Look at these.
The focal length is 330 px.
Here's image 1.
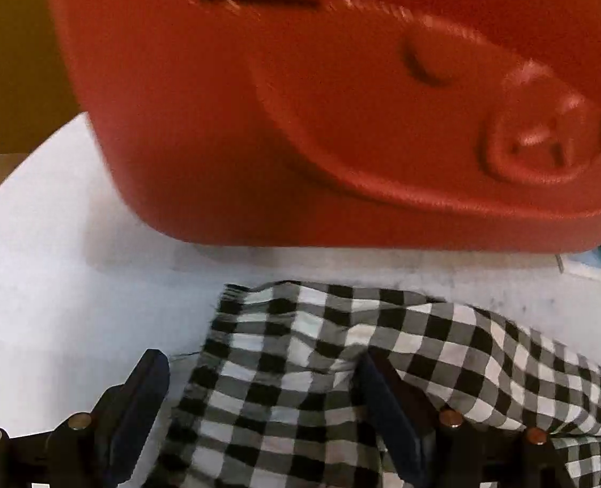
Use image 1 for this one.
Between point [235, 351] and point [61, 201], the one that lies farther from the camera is point [61, 201].
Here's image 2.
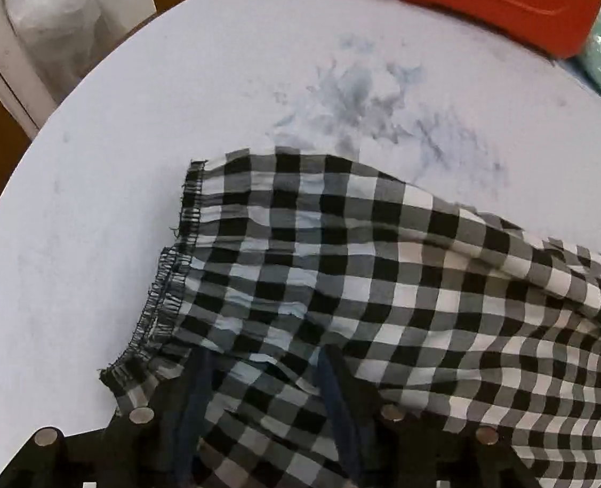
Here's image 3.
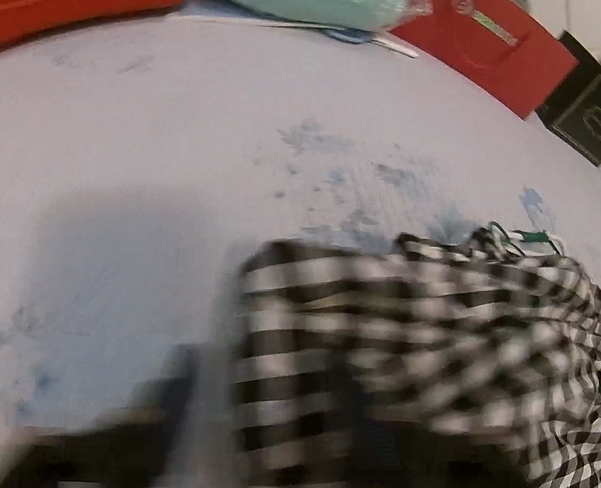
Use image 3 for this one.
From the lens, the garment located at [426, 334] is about 14.1 cm away.
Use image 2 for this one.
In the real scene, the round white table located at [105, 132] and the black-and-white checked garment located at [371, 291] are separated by 18.7 cm, point to point.
